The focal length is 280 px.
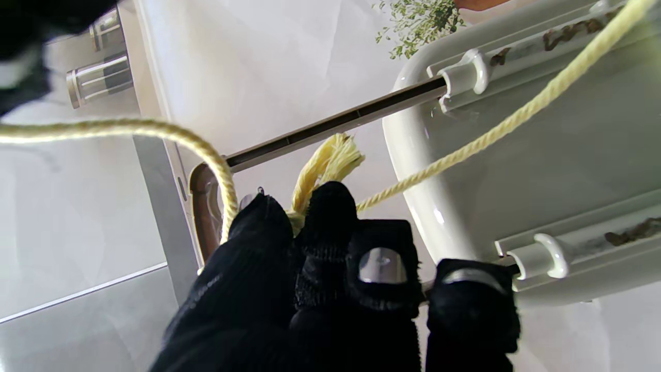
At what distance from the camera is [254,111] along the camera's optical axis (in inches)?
14.85

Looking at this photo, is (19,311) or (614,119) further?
(19,311)

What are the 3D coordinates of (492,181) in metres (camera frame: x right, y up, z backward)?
(0.089, 0.010, -0.145)

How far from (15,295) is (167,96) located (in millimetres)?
359

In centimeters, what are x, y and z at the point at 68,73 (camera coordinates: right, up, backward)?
(-35.7, 18.0, -39.4)

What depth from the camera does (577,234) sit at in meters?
0.131

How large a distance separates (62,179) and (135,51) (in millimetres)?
206

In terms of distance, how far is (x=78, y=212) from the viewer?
0.387m

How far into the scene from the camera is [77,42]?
39.5 cm

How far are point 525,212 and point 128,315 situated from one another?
0.457 meters

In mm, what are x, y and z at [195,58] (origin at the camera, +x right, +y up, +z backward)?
(-170, 194, -383)

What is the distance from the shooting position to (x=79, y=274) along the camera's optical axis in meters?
0.385

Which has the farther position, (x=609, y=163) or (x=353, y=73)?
(x=353, y=73)

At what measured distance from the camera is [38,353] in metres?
0.388

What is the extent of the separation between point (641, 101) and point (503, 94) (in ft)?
0.198

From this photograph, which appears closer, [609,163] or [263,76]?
[609,163]

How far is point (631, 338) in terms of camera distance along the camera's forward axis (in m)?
0.337

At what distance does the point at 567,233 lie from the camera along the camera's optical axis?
0.134 metres

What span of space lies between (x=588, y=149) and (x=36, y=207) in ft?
1.943

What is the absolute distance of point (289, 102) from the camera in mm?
382

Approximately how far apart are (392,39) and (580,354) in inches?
18.66
